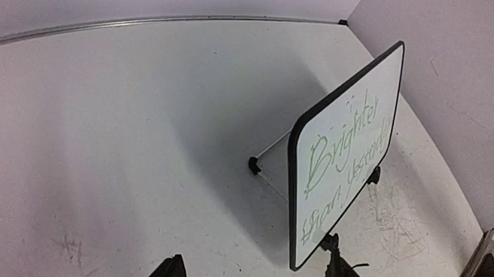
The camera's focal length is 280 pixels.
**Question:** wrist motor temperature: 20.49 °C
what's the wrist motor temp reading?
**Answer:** 20.49 °C

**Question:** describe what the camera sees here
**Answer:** A small black-framed whiteboard with handwriting on it stands on a scuffed white surface, with dark gripper tips at the bottom edge.

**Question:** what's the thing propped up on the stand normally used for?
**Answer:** writing notes and wiping them off

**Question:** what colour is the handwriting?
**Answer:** green

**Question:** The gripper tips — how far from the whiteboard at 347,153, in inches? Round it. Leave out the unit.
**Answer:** 9

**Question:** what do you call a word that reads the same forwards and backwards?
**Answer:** It's called a palindrome.

